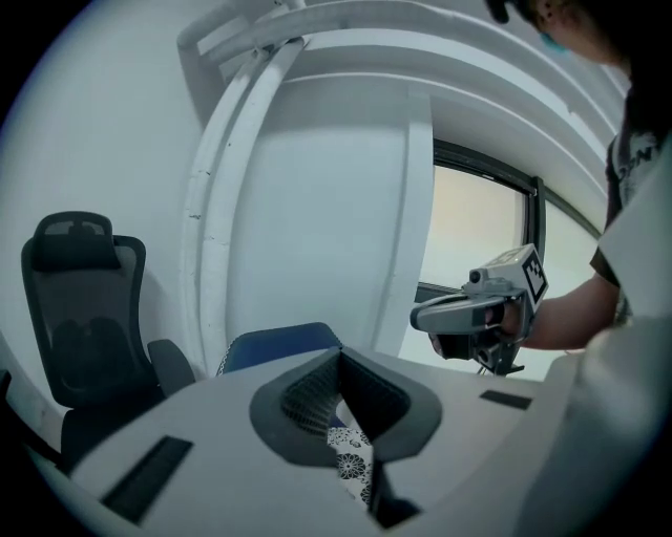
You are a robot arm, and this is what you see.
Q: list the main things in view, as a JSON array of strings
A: ["black office chair", "blue chair back", "white table", "black gripper jaws", "white pipes", "window", "person", "handheld gripper device with a black-and-white marker", "black-and-white patterned item"]
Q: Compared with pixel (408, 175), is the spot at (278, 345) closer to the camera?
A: Yes
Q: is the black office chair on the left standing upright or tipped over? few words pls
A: standing upright
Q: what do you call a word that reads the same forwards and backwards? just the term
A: a palindrome
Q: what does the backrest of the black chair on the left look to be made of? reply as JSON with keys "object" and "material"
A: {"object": "black chair backrest", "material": "mesh fabric"}
